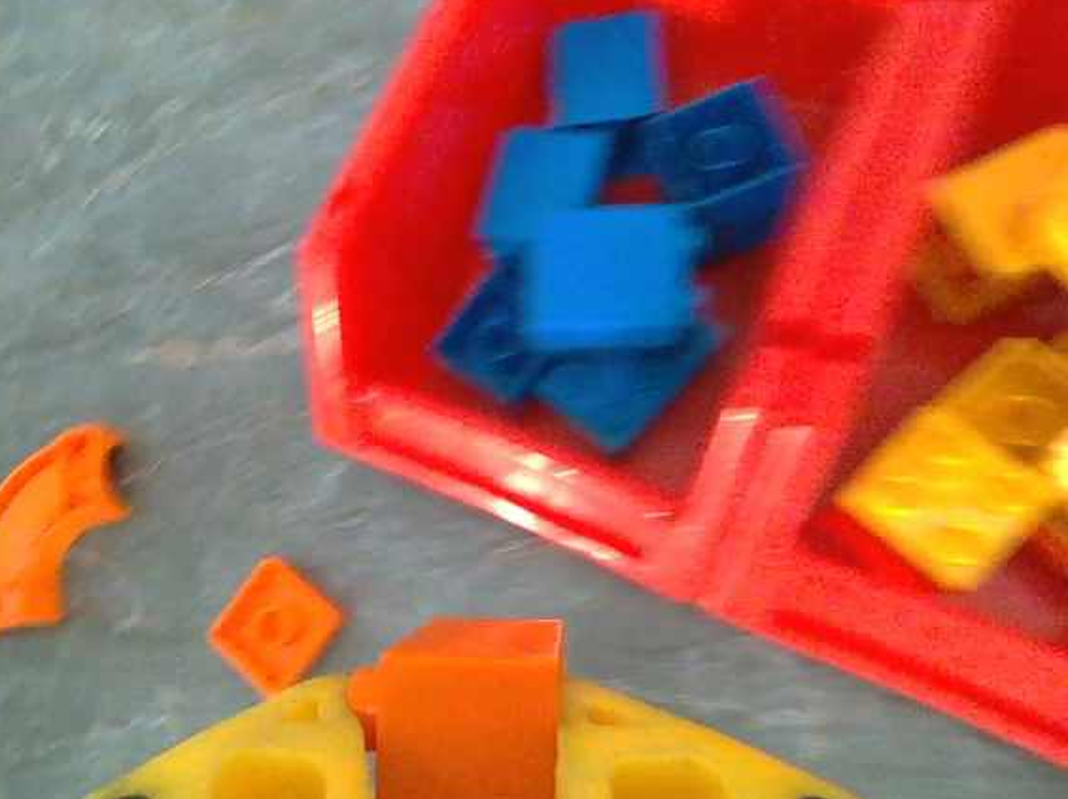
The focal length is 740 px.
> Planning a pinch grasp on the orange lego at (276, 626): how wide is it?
3 cm.
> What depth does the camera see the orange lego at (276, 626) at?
24 cm.
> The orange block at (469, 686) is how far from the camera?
8 cm.
